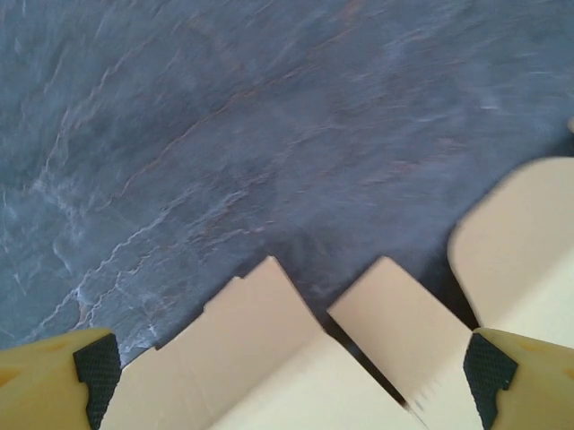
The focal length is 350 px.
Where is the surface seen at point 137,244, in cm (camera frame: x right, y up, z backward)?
(-6.2, -1.3, -14.0)

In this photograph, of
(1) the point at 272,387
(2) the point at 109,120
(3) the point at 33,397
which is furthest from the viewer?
(2) the point at 109,120

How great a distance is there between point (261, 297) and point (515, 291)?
3.88 inches

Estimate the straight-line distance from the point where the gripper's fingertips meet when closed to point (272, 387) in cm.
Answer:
3.1

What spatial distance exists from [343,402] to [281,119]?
0.358 ft

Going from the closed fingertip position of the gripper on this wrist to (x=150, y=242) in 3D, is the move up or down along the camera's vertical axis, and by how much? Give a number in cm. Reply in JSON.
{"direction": "up", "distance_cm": 2.3}

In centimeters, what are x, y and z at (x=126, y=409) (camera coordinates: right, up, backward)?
(-6.2, -7.5, -13.1)

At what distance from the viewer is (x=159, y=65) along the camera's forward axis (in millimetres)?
137

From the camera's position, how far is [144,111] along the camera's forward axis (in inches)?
5.41

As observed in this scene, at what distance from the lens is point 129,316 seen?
0.142 metres

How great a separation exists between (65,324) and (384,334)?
0.417 ft

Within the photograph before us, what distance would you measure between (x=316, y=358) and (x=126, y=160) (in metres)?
0.103

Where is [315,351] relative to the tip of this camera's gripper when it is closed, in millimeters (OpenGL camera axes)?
(8, -11, -22)

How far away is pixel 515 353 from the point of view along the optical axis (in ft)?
0.244

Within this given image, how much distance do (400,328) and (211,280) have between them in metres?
0.079

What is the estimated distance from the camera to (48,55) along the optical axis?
131 mm

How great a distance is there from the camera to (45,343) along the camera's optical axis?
79mm

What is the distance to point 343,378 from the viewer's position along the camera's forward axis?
11.8 cm

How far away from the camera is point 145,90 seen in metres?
0.137

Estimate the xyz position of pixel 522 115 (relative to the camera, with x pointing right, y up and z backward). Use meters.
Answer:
(0.107, 0.045, -0.160)

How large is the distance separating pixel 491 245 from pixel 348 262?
0.198 ft

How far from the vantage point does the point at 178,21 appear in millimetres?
137

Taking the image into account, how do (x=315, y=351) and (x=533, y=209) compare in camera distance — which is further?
(x=533, y=209)

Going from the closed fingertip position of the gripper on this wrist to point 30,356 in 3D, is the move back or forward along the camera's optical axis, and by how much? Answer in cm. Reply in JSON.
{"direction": "back", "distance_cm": 2.1}

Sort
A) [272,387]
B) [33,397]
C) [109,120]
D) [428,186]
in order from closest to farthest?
1. [33,397]
2. [272,387]
3. [109,120]
4. [428,186]

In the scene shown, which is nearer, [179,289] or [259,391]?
[259,391]

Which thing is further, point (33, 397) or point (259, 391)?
point (259, 391)
